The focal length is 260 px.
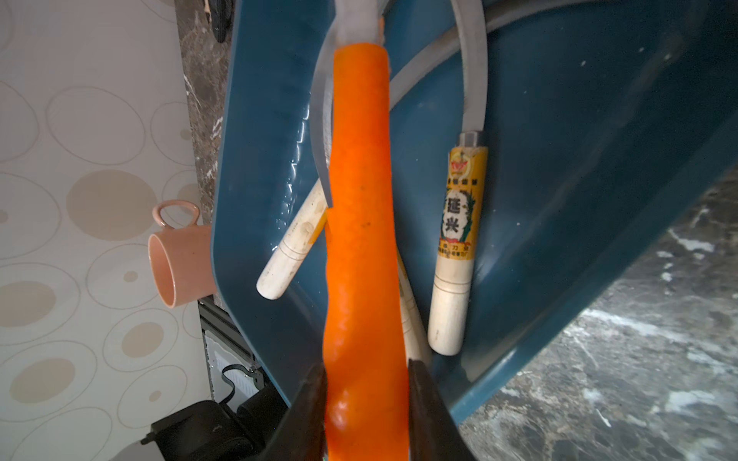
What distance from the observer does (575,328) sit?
151mm

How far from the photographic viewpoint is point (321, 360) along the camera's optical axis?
256mm

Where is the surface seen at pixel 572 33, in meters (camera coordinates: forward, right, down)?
(0.128, 0.101, -0.090)

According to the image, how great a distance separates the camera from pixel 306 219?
0.198m

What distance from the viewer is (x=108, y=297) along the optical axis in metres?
0.414

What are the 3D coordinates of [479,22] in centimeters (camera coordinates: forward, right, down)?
(14.2, 6.1, -10.6)

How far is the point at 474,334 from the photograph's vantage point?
0.171 m

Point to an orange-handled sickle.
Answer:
(359, 200)

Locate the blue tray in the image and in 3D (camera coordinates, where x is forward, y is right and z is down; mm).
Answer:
(559, 159), at (139, 103, -35)

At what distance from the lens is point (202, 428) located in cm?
26.0

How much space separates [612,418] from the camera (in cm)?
14.7

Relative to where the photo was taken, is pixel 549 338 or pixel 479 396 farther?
pixel 479 396

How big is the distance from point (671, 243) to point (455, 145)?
0.115 metres

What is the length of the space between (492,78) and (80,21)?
55.5 cm

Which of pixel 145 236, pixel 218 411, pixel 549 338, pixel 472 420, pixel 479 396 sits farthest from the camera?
pixel 145 236

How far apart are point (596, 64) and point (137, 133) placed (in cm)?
57.8

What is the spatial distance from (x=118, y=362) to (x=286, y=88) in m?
0.522

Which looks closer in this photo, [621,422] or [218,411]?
[621,422]

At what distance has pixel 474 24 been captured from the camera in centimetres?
14.3
